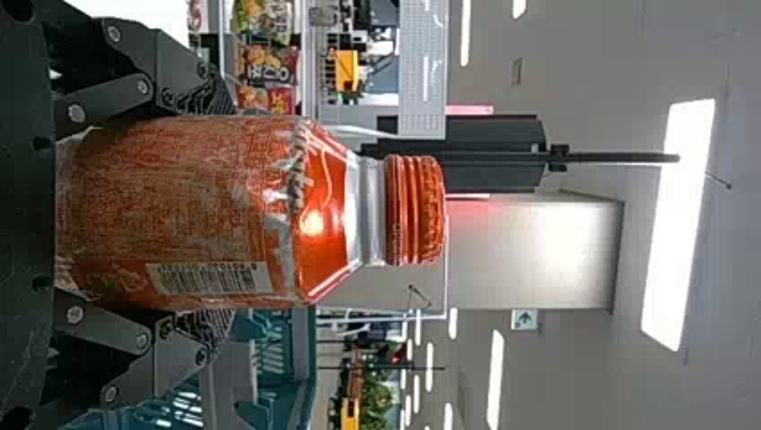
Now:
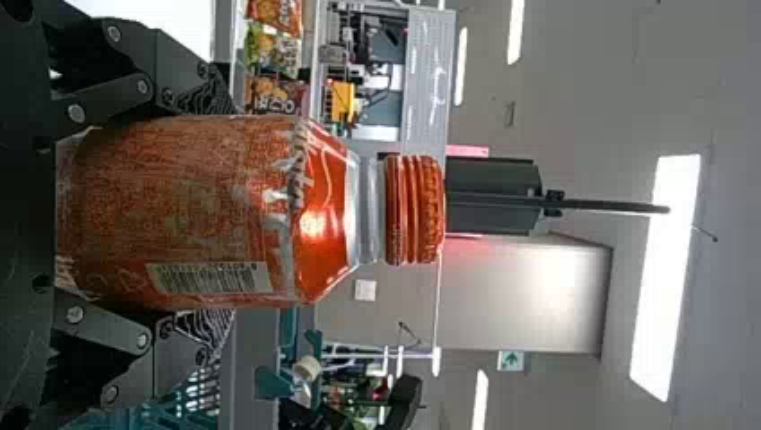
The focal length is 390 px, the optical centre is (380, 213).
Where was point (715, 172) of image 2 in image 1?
[728, 116]
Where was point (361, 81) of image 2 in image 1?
[364, 48]
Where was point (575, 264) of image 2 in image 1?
[584, 220]
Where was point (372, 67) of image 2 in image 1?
[375, 32]
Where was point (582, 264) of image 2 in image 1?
[591, 219]
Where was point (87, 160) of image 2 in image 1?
moved
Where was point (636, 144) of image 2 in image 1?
[647, 93]
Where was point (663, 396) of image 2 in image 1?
[674, 346]
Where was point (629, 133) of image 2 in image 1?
[640, 82]
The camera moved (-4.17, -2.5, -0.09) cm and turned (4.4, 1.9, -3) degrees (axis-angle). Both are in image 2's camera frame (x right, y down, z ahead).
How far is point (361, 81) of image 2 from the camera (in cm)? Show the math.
Match in image 1: (364, 48)
Lens distortion: small
Corrected for the turn = (364, 48) rotated by (-4.4, -1.9, 3) degrees = (359, 81)
Shift in x = 359 - 361 = -2 px, too small to triangulate
Estimated depth ~ 858.6 cm
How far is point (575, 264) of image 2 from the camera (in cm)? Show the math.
Match in image 1: (584, 220)
Lens distortion: small
Corrected for the turn = (584, 220) rotated by (-4.4, -1.9, 3) degrees = (567, 260)
Shift in x = 567 - 575 = -8 px, too small to triangulate
Estimated depth ~ 244.8 cm
